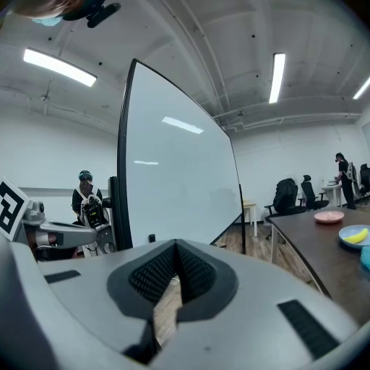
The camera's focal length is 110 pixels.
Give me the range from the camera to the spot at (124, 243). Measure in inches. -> The range from the camera to the spot at (124, 243) is 8.4 inches.
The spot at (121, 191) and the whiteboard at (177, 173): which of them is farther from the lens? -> Depth comparison of the spot at (121, 191) and the whiteboard at (177, 173): the farther is the whiteboard at (177, 173).
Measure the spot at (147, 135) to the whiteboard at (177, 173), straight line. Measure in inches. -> The distance of the spot at (147, 135) from the whiteboard at (177, 173) is about 6.9 inches.
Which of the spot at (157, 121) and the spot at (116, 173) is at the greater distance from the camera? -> In this photo, of the spot at (157, 121) and the spot at (116, 173), the more distant one is the spot at (116, 173).
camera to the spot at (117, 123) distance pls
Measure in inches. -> The z-distance from the camera to the spot at (117, 123) is 94.5 inches.
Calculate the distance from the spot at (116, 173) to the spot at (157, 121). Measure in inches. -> A straight line from the spot at (116, 173) to the spot at (157, 121) would be 117.3 inches long.
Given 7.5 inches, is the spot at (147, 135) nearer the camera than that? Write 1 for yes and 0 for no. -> 0
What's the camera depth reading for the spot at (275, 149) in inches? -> Looking through the camera, the spot at (275, 149) is about 105.8 inches away.
